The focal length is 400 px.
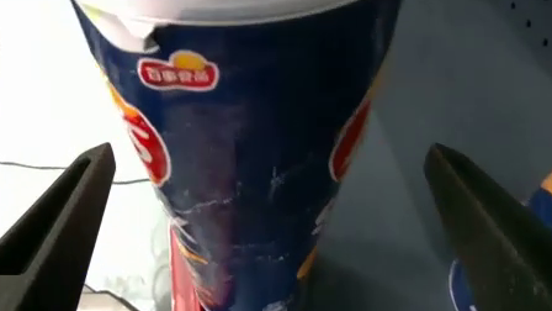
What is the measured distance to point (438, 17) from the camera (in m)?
0.378

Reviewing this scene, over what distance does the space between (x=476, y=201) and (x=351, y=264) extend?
0.149m

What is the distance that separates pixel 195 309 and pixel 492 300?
16.7 cm

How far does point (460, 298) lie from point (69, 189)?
8.15 inches

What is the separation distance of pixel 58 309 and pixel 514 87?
13.58 inches

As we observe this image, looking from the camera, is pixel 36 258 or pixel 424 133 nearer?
pixel 36 258

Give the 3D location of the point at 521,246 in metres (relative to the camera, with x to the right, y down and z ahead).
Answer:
(0.049, 0.018, 0.086)

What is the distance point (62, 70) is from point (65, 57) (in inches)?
2.82

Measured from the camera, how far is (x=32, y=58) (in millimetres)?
1536

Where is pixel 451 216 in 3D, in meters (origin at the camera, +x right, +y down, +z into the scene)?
(0.046, 0.016, 0.112)

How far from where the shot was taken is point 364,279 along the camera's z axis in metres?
0.234

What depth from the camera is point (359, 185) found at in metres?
0.271

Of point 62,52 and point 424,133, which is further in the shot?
point 62,52

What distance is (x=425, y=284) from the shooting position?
234 millimetres

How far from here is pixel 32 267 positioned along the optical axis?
7.4 cm

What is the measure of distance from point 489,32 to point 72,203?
1.228ft

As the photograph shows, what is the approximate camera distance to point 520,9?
0.373 metres

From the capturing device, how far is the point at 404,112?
311mm

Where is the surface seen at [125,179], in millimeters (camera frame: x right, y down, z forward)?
(-473, 76, 1233)

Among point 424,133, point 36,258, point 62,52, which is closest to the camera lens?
point 36,258

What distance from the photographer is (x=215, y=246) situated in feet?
0.430

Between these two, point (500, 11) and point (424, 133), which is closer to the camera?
point (424, 133)

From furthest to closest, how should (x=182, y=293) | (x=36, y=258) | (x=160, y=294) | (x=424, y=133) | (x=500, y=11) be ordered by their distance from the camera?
(x=160, y=294)
(x=500, y=11)
(x=424, y=133)
(x=182, y=293)
(x=36, y=258)
